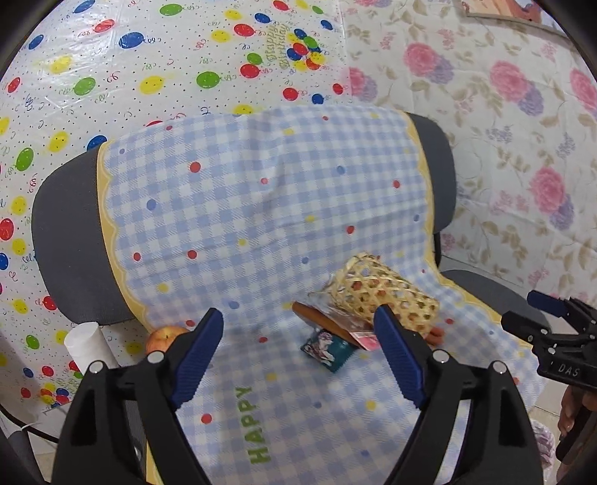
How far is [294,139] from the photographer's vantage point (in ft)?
1.049

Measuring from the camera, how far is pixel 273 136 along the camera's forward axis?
309 millimetres

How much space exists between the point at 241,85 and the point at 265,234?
14.75 inches

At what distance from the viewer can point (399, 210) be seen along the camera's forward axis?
1.300 ft

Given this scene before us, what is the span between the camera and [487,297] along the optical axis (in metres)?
0.335

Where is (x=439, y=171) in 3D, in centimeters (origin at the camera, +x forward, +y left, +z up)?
(40.9, -30.7, 17.5)

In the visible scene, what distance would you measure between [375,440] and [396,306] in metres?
0.160

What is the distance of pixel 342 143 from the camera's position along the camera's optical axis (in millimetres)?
346

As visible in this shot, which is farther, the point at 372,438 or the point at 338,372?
the point at 338,372

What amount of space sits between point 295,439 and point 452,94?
2.490 ft

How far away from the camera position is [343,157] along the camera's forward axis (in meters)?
0.348

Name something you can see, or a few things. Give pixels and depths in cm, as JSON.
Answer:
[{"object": "woven bamboo basket", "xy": [384, 295], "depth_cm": 26.3}, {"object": "teal wrapper", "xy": [327, 350], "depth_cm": 28.6}, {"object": "pink packet", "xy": [368, 340], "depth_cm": 25.8}, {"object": "blue checked cloth", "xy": [261, 224], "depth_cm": 31.6}]

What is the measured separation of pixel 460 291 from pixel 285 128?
17.51 inches

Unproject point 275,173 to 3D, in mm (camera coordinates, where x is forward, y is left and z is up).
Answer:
(313, 31, 111)

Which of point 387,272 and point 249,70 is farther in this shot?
point 249,70

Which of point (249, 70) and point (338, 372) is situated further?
point (249, 70)

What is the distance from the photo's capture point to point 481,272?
50.7cm

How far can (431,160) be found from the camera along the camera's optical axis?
1.314ft
